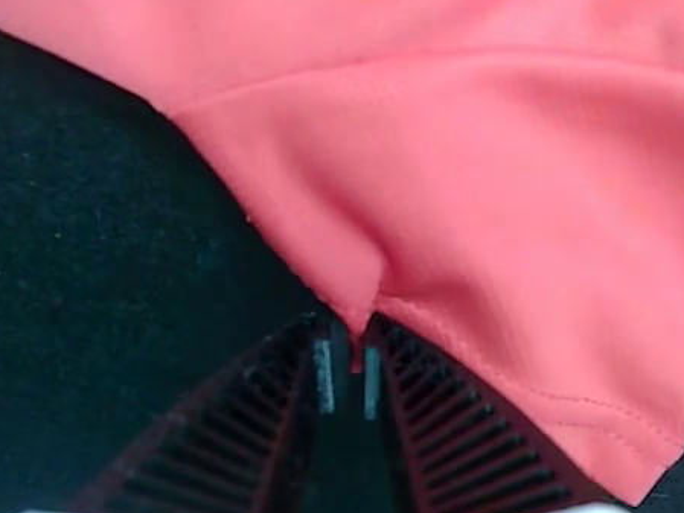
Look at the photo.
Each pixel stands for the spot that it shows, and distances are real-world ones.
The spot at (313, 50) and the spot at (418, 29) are 1.9 cm apart.
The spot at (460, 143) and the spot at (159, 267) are 7.2 cm apart.
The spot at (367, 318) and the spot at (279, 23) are 5.8 cm apart.
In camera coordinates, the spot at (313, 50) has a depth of 12.4 cm.
